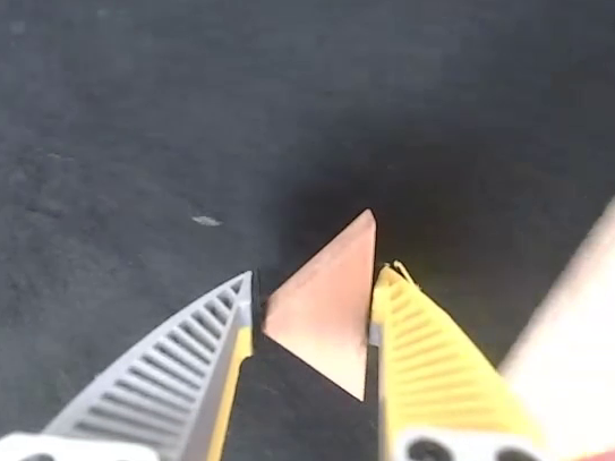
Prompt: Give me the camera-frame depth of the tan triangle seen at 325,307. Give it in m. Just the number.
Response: 0.120

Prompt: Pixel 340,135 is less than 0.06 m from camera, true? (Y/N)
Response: N.

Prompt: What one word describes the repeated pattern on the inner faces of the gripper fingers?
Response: Ribbed

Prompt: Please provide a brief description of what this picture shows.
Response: A gripper with one grey finger and one yellow finger is positioned around a triangular, orange-pink piece above a dark surface.

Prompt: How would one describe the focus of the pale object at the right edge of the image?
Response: Blurry and out of focus

